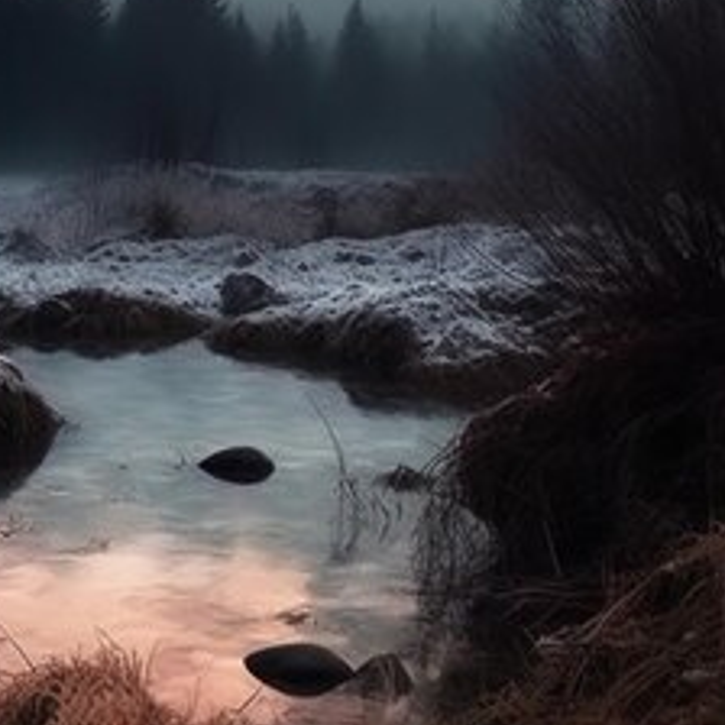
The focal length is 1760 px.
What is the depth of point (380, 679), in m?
7.43
